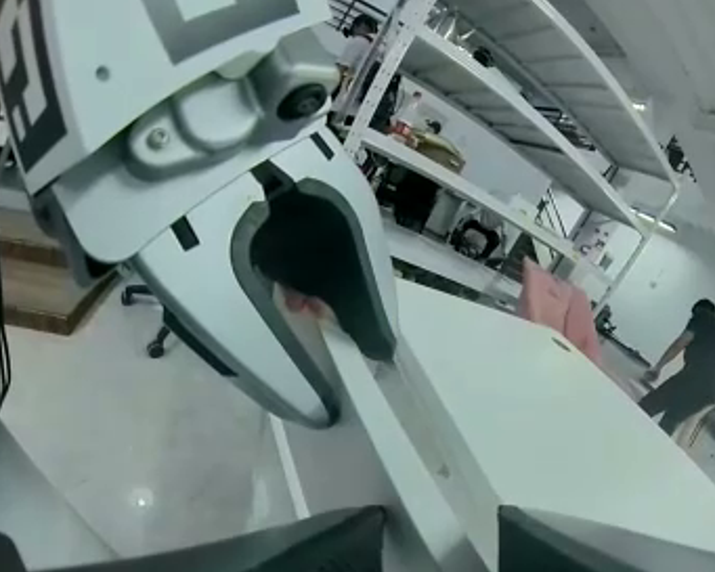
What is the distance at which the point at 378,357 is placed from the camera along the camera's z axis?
6.60 inches

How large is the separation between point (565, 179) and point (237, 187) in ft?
7.609

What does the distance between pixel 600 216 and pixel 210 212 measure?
109.48 inches

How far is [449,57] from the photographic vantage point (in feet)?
3.584

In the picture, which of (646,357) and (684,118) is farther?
(646,357)

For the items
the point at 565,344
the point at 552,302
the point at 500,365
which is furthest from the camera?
the point at 552,302

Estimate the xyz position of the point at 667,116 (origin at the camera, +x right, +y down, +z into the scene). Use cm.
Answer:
(232.1, -154.2, 169.0)

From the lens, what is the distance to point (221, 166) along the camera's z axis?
0.381 ft

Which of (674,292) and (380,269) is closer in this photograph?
(380,269)

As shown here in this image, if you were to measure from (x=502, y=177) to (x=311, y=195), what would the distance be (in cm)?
455.1

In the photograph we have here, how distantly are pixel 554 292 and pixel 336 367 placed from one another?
166.7cm

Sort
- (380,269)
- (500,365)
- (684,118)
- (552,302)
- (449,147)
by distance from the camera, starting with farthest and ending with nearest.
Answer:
(684,118)
(552,302)
(449,147)
(500,365)
(380,269)

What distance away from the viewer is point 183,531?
68.7cm

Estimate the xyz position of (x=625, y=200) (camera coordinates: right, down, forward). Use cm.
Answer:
(208.7, -81.1, 198.7)

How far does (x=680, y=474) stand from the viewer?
11.53 inches

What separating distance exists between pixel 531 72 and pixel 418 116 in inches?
40.37

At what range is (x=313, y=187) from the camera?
5.73 inches

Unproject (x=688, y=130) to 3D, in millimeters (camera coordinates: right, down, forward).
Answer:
(2898, -1678, 1874)

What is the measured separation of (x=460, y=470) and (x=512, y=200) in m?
1.608

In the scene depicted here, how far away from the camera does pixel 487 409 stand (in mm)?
306

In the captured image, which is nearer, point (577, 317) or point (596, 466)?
point (596, 466)

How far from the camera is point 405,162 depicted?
1.246 m

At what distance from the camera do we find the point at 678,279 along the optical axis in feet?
12.189
